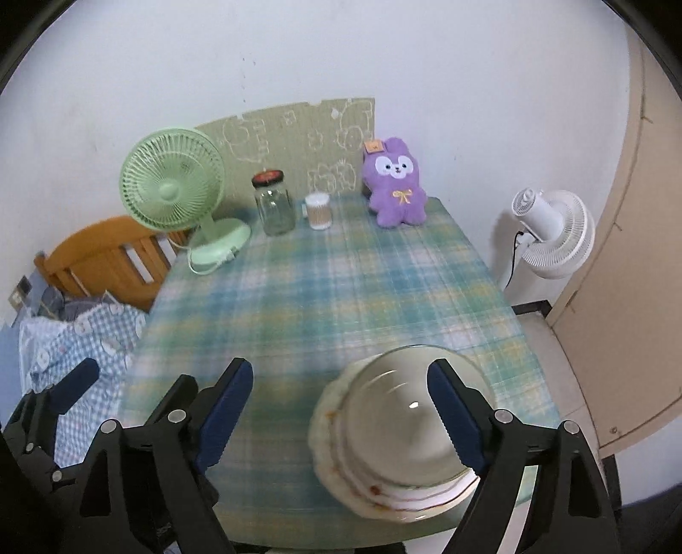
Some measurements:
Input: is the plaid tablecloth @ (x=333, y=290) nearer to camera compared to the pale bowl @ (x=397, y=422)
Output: No
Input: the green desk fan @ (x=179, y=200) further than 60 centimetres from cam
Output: No
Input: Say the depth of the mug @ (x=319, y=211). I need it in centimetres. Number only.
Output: 55.8
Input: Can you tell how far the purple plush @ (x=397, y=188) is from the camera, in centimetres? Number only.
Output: 53.6
